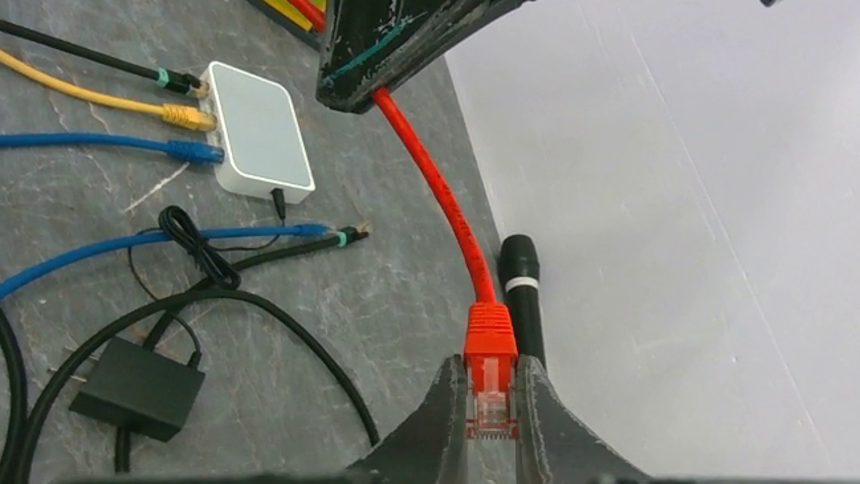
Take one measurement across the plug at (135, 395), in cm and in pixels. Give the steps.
Actual size ≈ 3.9 cm
Opposite edges: (126, 426), (150, 351)
Apparent size = sqrt((150 - 126)^2 + (426 - 351)^2) = 79 px
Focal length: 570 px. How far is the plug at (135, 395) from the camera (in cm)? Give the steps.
Distance = focal length * actual size / apparent size = 570 * 3.9 / 79 = 28.1 cm
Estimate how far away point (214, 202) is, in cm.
40.4
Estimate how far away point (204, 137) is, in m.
0.423
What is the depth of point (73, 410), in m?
0.276
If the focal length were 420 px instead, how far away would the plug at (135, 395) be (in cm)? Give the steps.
Distance = focal length * actual size / apparent size = 420 * 3.9 / 79 = 20.7 cm
